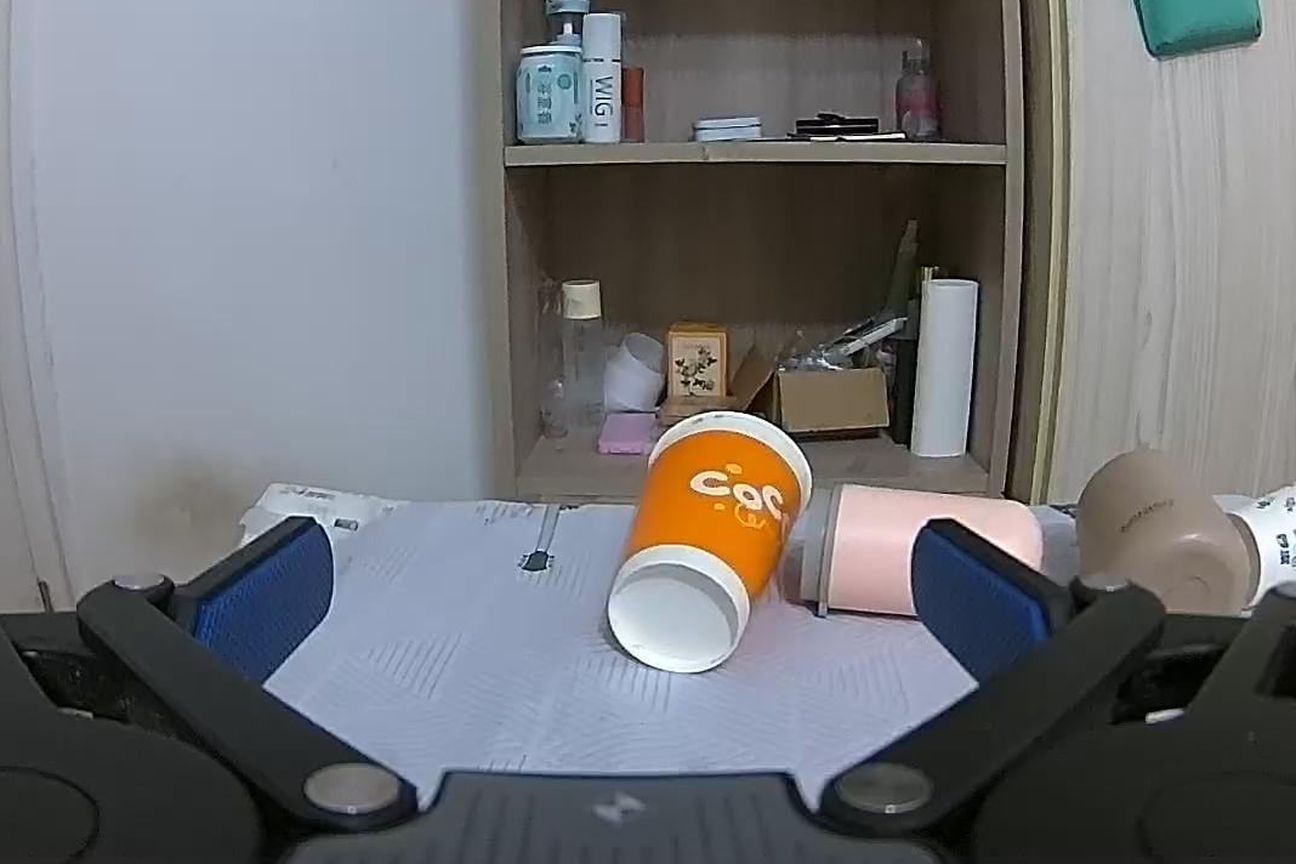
What does the orange paper cup measure across? I need it in cm.
=> 7.2 centimetres.
